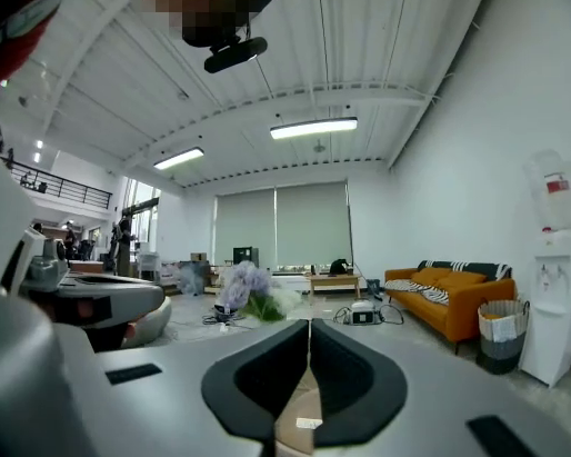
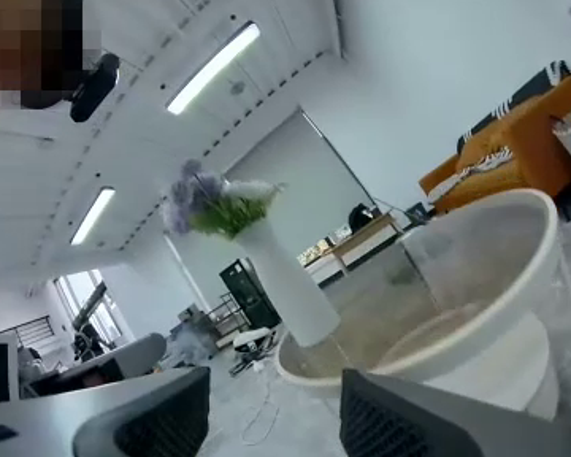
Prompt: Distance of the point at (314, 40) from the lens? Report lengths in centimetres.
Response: 286

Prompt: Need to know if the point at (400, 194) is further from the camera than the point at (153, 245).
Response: no

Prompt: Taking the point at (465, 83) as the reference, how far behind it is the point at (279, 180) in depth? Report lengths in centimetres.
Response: 214

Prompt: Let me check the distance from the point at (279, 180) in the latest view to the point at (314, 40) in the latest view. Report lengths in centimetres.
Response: 205

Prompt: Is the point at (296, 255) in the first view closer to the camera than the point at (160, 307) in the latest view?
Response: yes

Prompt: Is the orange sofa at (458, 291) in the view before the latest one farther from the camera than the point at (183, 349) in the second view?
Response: no

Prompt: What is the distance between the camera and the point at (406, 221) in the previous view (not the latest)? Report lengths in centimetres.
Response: 259

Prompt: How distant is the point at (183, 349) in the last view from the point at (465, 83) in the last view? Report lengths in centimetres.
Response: 505

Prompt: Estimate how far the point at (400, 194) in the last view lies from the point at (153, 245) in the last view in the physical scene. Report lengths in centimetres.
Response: 434

